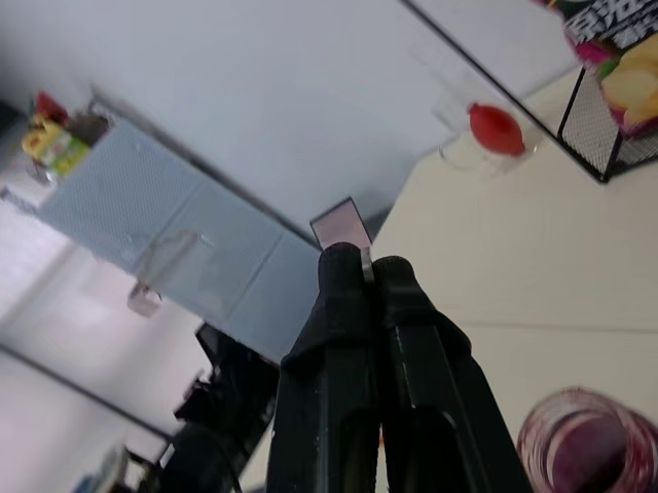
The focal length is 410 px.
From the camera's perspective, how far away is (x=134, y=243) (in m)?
1.454

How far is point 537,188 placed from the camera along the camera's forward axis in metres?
0.454

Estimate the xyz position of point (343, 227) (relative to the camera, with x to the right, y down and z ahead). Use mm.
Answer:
(57, -55, 1168)

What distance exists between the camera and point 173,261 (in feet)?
4.902

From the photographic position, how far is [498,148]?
51.3 cm

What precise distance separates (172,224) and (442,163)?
1086 mm

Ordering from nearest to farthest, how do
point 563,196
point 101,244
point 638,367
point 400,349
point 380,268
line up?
point 400,349 < point 380,268 < point 638,367 < point 563,196 < point 101,244

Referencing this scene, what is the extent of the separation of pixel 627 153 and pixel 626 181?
32 millimetres

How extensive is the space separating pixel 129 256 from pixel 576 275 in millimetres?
1438

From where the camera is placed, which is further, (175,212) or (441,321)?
(175,212)

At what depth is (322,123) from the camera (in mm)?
975

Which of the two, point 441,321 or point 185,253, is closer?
point 441,321

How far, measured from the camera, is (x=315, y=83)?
0.867 m

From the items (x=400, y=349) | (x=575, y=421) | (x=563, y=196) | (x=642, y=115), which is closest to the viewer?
(x=400, y=349)

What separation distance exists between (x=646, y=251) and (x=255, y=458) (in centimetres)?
61.0

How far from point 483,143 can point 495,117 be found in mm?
35

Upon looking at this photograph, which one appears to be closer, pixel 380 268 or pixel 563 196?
pixel 380 268

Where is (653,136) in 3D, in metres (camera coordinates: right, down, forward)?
(0.288, -0.097, 0.350)

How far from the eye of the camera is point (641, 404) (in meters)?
0.233

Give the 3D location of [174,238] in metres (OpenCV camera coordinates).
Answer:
(-0.558, -0.028, 1.499)

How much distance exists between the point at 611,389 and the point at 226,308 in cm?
141.4

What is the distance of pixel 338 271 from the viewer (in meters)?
0.088

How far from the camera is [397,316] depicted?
0.071 meters
